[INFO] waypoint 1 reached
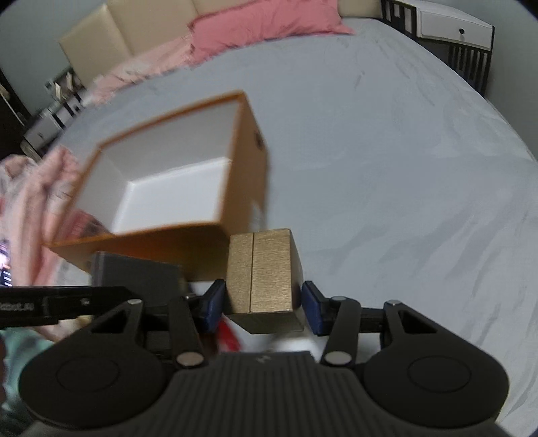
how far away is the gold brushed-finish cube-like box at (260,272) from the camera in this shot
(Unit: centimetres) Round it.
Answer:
13 cm
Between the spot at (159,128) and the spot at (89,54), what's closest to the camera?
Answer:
The spot at (159,128)
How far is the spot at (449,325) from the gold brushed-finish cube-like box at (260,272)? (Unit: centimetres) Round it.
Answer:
20 cm
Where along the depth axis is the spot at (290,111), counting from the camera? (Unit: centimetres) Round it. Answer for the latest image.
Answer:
44 cm
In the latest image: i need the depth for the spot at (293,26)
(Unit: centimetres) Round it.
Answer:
75 cm
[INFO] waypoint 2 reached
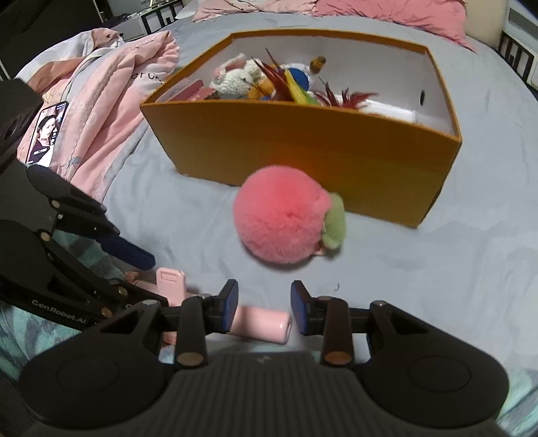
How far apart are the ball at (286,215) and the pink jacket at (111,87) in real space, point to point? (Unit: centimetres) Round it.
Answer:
41 cm
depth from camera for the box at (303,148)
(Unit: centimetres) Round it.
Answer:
19 cm
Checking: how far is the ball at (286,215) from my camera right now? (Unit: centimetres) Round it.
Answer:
19 cm
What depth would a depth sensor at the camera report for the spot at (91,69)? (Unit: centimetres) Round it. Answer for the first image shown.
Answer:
107 cm
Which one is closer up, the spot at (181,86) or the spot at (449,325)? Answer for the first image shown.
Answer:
The spot at (449,325)
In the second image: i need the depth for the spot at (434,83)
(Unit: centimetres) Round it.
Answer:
19 cm
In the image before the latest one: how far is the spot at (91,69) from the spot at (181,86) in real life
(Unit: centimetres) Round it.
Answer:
101 cm
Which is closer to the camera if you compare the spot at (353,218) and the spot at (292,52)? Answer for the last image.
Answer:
The spot at (353,218)
